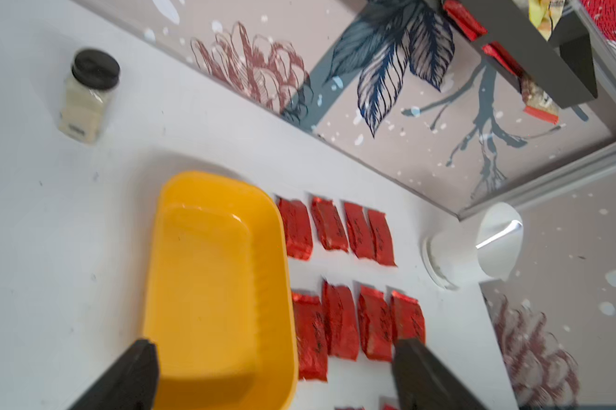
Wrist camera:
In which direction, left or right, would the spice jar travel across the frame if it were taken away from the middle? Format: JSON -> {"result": "left"}
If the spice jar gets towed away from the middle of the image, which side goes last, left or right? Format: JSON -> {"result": "right"}
